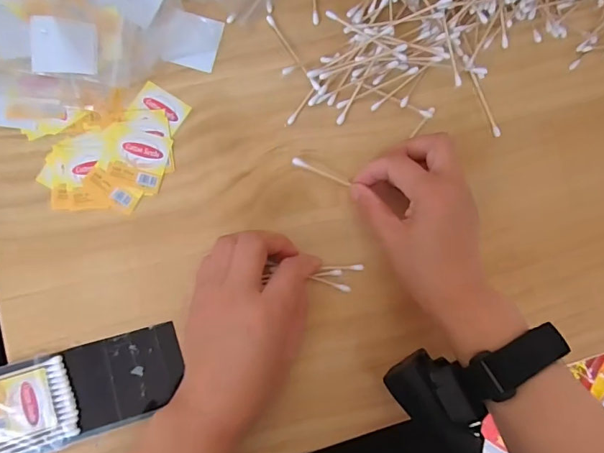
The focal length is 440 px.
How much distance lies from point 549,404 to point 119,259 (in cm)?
28.9

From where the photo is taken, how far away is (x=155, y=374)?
1.040 feet

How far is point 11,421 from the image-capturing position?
0.302 meters

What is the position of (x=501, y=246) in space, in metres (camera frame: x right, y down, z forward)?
(0.160, 0.016, 0.348)

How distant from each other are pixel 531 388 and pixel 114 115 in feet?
1.090

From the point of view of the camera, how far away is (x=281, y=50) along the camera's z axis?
1.133ft

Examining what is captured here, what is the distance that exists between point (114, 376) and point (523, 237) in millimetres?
325

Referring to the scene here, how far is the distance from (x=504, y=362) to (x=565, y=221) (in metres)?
0.162

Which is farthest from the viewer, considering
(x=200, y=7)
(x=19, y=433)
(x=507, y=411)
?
(x=200, y=7)

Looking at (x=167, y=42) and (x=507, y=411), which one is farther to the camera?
(x=167, y=42)

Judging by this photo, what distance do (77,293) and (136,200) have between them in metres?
0.078

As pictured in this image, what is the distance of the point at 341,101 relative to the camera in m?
0.345

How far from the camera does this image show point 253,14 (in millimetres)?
345

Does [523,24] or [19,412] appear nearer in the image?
[19,412]

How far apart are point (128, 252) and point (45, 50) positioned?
0.504 feet

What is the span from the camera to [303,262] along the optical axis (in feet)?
0.984

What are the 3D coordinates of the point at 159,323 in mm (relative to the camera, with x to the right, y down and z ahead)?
(-103, 70, 320)

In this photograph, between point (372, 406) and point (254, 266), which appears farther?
point (372, 406)

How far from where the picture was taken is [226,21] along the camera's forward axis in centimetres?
34.3

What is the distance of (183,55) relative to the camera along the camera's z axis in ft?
1.105

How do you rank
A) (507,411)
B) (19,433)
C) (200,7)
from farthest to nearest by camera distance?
(200,7)
(19,433)
(507,411)

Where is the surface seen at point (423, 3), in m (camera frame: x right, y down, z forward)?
(0.098, -0.180, 0.346)

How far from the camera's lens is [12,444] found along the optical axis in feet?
0.986
